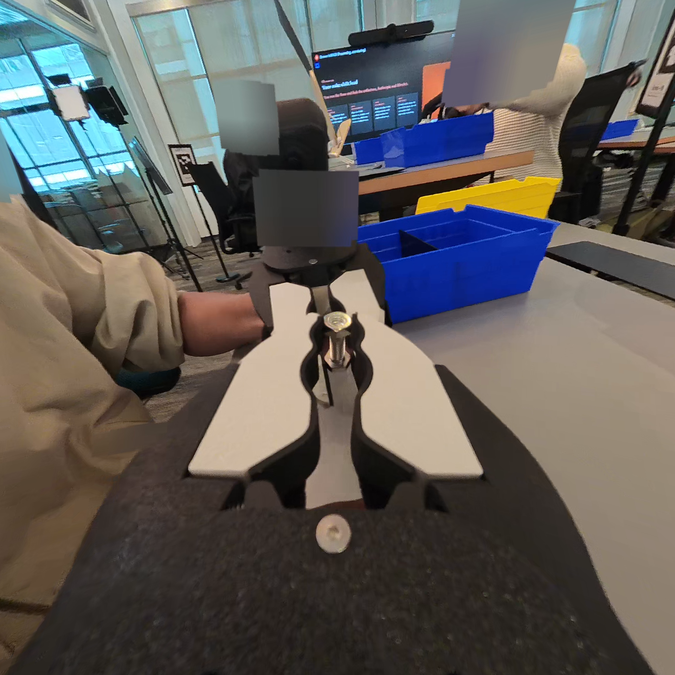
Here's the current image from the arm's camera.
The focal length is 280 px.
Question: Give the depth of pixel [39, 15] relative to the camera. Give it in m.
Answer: 2.63

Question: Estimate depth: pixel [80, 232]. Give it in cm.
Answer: 366

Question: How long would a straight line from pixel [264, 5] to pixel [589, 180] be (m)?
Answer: 4.33

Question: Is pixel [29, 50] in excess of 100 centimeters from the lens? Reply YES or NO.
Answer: YES

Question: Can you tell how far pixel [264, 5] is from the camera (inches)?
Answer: 140

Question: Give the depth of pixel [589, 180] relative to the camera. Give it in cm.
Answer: 236

